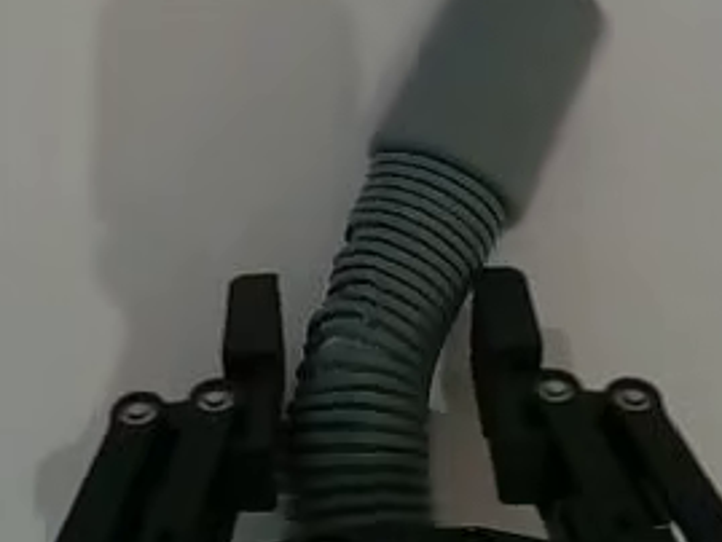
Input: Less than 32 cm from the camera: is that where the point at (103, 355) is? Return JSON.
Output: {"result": true}
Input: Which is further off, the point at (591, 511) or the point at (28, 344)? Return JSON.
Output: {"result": "point at (28, 344)"}
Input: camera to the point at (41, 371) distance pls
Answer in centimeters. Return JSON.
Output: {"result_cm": 17.9}
